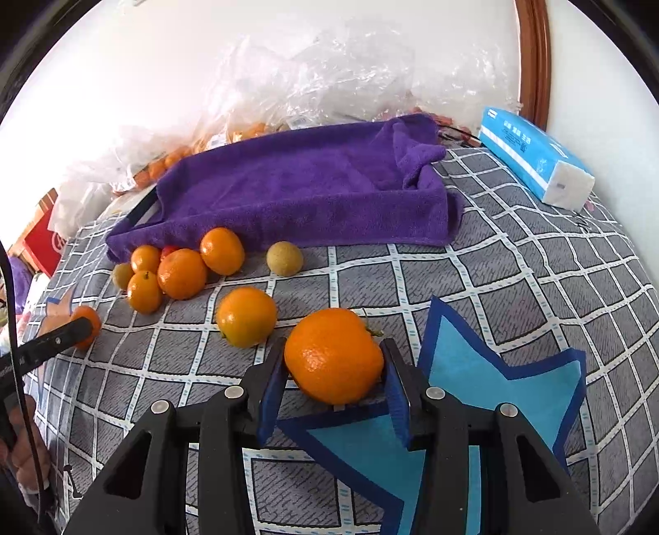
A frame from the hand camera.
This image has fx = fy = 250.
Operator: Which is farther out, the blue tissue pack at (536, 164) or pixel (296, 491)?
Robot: The blue tissue pack at (536, 164).
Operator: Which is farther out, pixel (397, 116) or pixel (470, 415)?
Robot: Pixel (397, 116).
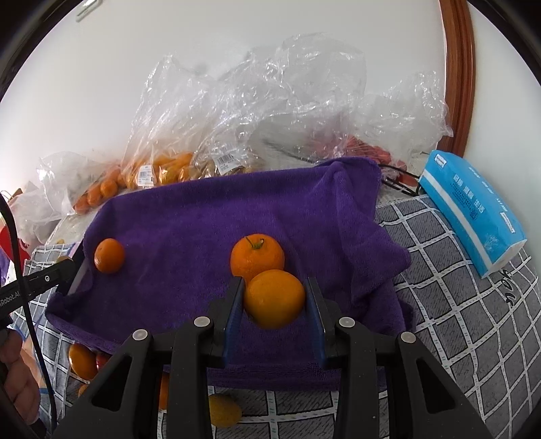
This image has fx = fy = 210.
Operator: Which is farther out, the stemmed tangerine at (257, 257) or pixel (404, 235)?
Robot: Pixel (404, 235).
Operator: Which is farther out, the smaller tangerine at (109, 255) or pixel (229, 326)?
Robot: The smaller tangerine at (109, 255).
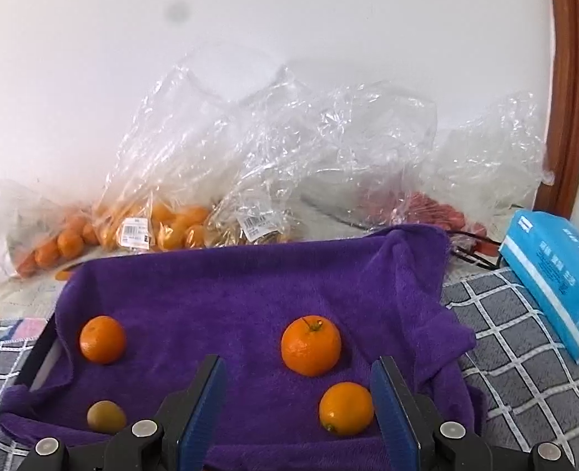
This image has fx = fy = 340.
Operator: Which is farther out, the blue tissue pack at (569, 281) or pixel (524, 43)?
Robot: Pixel (524, 43).
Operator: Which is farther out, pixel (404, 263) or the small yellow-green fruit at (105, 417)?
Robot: Pixel (404, 263).
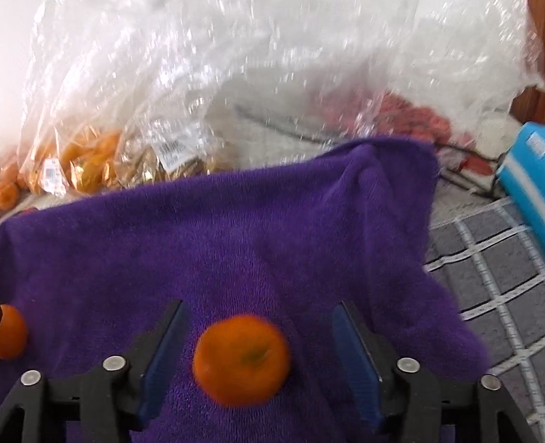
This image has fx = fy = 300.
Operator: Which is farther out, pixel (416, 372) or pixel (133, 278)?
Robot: Pixel (133, 278).
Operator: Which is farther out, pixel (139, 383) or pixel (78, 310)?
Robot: Pixel (78, 310).
